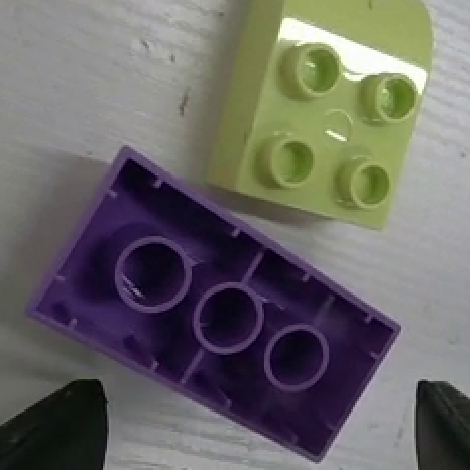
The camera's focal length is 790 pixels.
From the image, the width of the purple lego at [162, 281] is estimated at 3.1 cm.
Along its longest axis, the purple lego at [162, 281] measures 6.2 cm.
